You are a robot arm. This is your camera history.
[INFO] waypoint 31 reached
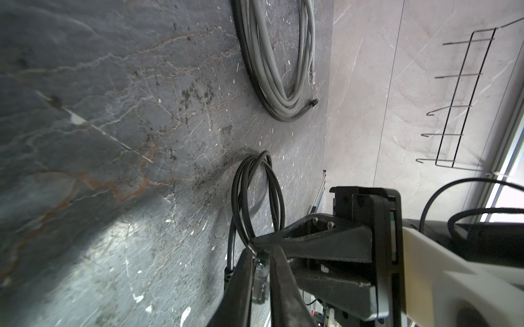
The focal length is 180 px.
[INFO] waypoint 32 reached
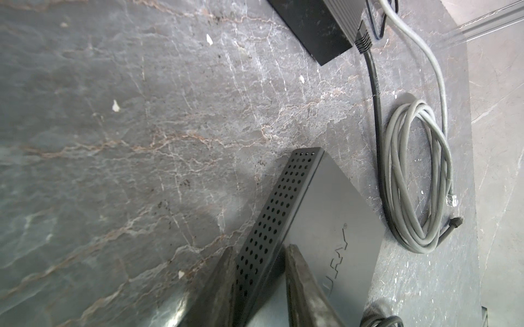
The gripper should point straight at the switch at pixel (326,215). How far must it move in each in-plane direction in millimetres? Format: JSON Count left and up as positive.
{"left_mm": -41, "up_mm": 6}
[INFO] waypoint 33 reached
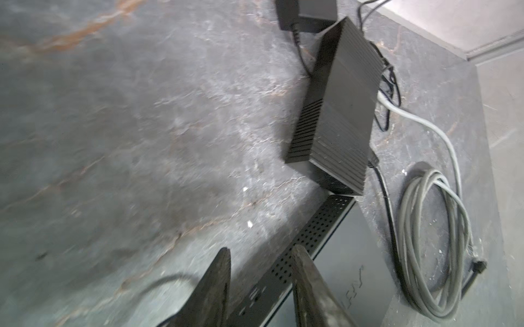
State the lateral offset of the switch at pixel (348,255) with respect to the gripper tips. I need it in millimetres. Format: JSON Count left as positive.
{"left_mm": -72}
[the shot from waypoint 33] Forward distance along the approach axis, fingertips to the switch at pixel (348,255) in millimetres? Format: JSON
{"value_mm": 37}
